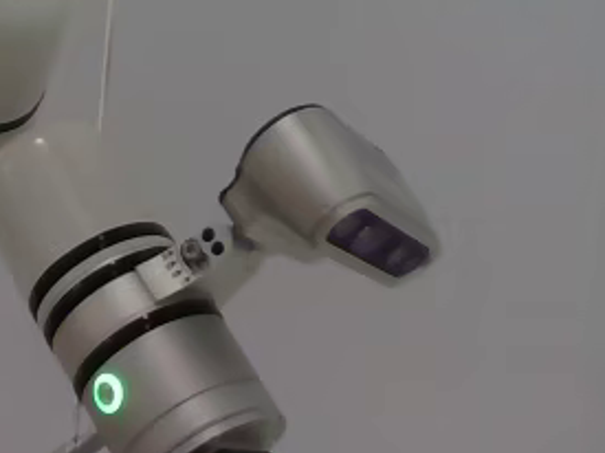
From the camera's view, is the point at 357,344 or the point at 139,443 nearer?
the point at 139,443

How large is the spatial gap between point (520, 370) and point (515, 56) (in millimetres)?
183

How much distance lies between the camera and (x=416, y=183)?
0.77 metres

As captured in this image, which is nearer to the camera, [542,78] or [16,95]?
[16,95]

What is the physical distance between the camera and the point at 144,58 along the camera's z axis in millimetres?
732

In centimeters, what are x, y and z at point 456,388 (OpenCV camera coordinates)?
(8.9, 9.4, 78.6)

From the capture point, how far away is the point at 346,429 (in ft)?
2.53

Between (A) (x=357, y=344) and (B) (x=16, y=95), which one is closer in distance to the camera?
(B) (x=16, y=95)

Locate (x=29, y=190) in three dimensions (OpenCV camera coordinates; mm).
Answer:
(-99, -13, 477)

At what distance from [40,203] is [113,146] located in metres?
0.26

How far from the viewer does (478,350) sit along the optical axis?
78.8 centimetres

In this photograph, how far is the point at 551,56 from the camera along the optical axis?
791mm

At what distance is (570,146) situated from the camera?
79.7cm

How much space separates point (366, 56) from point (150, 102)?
0.415 feet

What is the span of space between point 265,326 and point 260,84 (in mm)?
137

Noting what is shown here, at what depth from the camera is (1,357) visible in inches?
28.33

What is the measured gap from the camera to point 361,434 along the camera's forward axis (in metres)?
0.77

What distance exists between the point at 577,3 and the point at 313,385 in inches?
10.56

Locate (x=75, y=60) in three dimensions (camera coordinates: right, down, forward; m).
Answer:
(-0.124, -0.091, 0.722)

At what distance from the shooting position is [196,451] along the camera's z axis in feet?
1.45

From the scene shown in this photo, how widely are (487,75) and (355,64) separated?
78mm
